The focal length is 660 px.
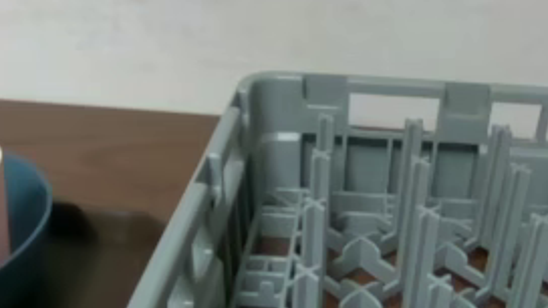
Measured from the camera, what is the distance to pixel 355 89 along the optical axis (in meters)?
0.431

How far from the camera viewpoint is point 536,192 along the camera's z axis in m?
0.426

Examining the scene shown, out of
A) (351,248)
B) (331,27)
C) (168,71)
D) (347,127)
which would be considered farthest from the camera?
(168,71)

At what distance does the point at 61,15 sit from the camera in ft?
2.048

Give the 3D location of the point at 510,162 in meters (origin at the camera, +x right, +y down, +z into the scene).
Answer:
(0.160, 0.005, 0.434)

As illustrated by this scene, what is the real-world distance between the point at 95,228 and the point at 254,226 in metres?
0.110

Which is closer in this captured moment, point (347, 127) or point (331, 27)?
point (347, 127)

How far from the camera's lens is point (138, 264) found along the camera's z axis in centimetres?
41.0

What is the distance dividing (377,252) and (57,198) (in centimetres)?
24.4

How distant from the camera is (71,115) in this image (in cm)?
63.5

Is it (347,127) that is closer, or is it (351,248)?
(351,248)

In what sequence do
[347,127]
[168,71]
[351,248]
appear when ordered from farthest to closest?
[168,71] → [347,127] → [351,248]

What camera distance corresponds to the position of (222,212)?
33.1 centimetres

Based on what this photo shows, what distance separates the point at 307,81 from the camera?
42.9cm

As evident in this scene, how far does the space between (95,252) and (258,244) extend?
0.341 ft

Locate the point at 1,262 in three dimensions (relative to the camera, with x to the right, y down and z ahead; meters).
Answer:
(-0.145, 0.059, 0.355)

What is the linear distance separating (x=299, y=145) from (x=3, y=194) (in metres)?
0.185

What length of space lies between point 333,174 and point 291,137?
0.037 meters

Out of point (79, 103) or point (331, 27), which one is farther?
point (79, 103)

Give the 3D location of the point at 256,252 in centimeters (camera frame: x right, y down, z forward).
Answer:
(-1.0, 6.3, 41.3)

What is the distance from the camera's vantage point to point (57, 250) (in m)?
0.425

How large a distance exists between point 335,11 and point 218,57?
0.378ft

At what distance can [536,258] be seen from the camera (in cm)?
30.6
